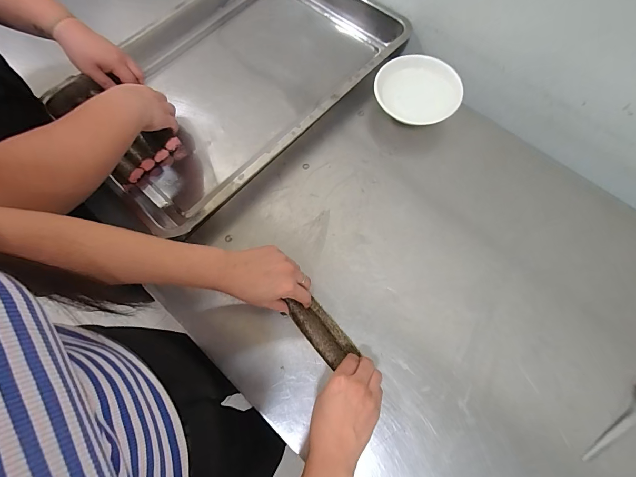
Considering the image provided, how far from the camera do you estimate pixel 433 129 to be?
57.8 centimetres

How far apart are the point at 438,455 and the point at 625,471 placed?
22.7cm

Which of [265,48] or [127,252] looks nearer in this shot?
[127,252]

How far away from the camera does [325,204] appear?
0.54 meters

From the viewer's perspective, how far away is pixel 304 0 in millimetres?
692

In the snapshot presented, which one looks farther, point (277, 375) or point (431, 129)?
point (431, 129)

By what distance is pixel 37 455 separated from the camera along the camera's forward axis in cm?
13.5

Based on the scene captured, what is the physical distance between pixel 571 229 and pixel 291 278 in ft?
1.42

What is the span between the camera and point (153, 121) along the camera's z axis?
1.610ft

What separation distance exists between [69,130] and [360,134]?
16.94 inches

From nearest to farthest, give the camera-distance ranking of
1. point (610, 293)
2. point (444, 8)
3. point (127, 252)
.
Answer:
point (127, 252) → point (610, 293) → point (444, 8)

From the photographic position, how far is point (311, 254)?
50.6 cm

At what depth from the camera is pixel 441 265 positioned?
1.645 ft

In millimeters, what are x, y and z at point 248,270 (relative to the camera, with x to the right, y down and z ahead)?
(-83, 38, 388)

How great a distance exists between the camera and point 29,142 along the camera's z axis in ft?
1.21

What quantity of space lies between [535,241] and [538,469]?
303mm

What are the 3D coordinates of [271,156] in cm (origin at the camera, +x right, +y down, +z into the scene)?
(-7.3, -13.1, 52.0)

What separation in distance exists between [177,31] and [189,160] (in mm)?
280

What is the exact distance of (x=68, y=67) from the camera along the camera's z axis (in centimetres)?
65.8

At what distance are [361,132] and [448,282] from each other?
0.30m

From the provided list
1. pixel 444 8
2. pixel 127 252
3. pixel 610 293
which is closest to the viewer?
pixel 127 252

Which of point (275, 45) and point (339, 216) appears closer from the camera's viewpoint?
point (339, 216)

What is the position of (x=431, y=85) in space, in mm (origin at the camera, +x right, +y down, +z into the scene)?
(197, -266, 567)
